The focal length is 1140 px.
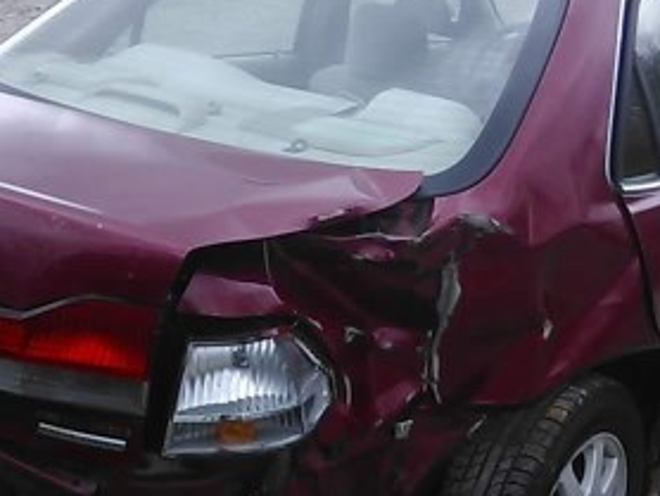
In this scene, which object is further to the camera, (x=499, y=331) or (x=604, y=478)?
(x=604, y=478)

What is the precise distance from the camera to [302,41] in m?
3.00

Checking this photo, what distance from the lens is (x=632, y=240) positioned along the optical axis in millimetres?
2623

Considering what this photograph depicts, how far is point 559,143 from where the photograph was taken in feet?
8.13

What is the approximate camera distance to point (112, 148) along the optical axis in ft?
7.49

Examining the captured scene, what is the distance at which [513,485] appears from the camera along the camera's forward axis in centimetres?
238

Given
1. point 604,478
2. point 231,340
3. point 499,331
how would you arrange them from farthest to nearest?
point 604,478, point 499,331, point 231,340

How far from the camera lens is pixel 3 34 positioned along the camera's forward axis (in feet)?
37.6

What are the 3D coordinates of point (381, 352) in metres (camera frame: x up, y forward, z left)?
(-0.20, 2.11, -0.10)

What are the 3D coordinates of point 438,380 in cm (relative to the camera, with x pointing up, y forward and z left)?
(-26, 223, -21)

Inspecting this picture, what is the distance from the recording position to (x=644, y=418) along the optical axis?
3.03m

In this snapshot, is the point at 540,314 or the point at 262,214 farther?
the point at 540,314

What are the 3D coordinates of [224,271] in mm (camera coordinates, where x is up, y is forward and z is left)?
(-41, 1936, 179)

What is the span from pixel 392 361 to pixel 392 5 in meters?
1.19

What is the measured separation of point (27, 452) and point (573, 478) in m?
1.26

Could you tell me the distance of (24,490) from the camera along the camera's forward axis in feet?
6.81

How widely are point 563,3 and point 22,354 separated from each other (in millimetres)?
1537

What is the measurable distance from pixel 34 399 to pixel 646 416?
1741mm

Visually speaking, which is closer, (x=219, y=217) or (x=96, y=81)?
(x=219, y=217)

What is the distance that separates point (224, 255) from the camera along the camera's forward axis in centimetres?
194

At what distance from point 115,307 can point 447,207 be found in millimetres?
687

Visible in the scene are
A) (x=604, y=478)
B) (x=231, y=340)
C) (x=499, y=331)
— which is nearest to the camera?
(x=231, y=340)

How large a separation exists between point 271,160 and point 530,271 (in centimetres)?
58
